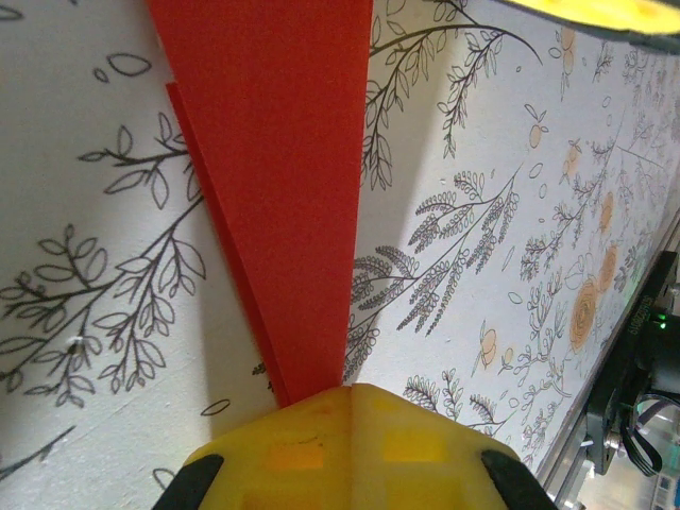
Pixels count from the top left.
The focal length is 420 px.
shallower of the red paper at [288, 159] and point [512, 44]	red paper at [288, 159]
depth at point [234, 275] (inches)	2.8
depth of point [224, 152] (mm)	65
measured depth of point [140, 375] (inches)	2.5
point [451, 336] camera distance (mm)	125
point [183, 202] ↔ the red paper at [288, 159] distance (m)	0.019
